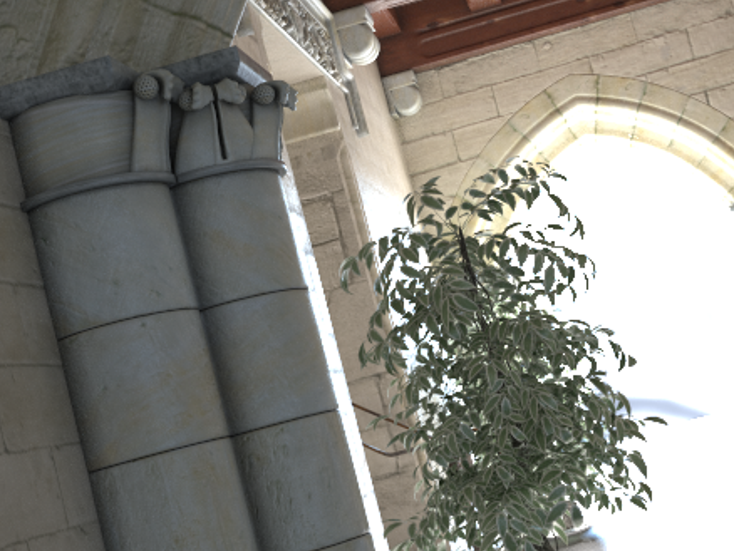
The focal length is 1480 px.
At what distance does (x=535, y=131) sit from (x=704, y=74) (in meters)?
1.00

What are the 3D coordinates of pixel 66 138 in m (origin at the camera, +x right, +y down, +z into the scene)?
(-0.51, -0.24, 2.60)

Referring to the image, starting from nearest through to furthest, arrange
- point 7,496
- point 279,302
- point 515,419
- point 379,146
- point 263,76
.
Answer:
point 7,496, point 279,302, point 263,76, point 515,419, point 379,146

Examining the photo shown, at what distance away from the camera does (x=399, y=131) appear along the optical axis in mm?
8450

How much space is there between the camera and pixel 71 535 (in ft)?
8.04

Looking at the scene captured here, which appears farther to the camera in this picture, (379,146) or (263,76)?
(379,146)

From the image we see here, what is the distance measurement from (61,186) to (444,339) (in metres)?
1.52

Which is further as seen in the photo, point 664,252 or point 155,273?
point 664,252

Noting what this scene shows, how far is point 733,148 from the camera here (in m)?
8.12

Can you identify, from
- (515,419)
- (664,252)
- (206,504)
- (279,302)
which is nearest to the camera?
(206,504)

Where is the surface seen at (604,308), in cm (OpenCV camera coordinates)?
(161, 23, 1002)

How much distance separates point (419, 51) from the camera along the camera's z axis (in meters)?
8.32

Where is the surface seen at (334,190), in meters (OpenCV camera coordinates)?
(-0.14, -0.37, 6.39)

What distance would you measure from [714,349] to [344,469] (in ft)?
24.7

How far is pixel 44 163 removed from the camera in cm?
261

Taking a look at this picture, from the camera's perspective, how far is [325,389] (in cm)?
274

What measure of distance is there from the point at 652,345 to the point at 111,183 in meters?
7.77

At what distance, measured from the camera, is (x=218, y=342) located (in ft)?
8.83

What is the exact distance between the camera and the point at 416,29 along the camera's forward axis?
328 inches

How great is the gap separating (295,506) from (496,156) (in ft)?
19.2

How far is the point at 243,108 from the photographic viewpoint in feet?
9.12

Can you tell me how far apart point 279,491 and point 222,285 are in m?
0.38
